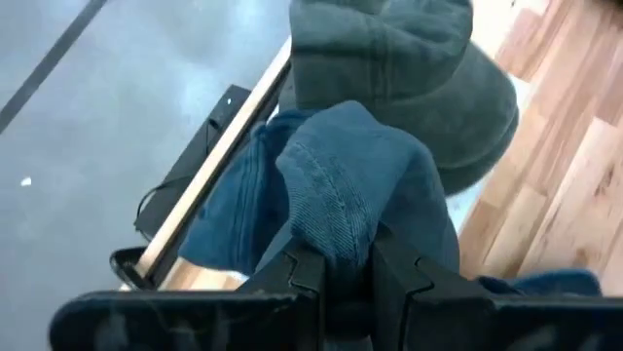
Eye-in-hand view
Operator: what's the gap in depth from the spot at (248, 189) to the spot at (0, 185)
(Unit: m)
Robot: The gap is 1.114 meters.
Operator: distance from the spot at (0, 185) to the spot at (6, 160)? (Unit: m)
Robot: I get 0.113 meters.
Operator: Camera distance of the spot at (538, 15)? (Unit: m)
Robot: I'd say 0.495 meters.
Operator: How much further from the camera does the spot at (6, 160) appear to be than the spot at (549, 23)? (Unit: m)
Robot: Depth difference is 0.880 meters.
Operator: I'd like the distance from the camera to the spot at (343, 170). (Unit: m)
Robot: 0.091 meters or so.
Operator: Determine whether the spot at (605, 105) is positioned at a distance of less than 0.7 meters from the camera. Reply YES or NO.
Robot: YES
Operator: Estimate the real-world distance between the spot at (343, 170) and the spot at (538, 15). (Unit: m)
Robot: Best guess: 0.592 meters.
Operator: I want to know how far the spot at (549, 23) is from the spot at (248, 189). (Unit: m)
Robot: Around 0.552 meters.
